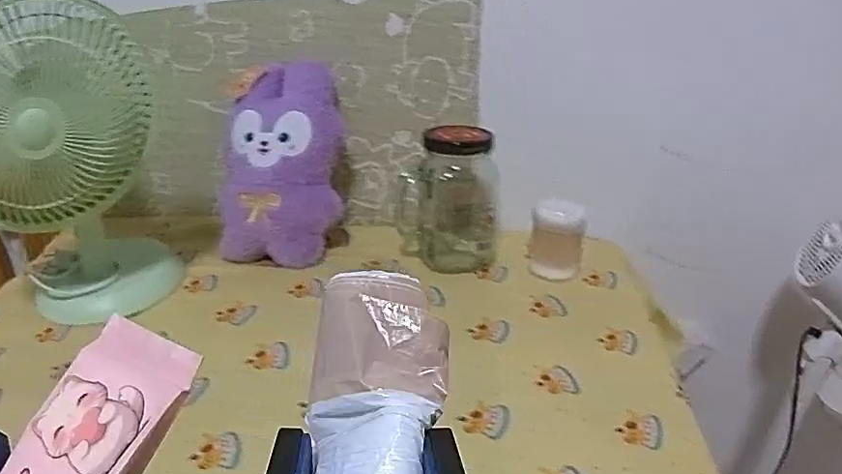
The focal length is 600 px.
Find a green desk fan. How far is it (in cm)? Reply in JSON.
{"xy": [36, 99], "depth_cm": 40.2}
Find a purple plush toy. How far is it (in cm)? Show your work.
Location: (282, 204)
Edges: (227, 163), (333, 165)
Size in pixels = √((333 − 227)² + (165 − 163)²) = 106 px
Real size ≈ 11.4 cm
Depth = focal length × real size / size in pixels = 600 × 11.4 / 106 = 64.5 cm
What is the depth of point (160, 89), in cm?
66.6
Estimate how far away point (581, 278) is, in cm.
59.1
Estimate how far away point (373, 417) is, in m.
0.11
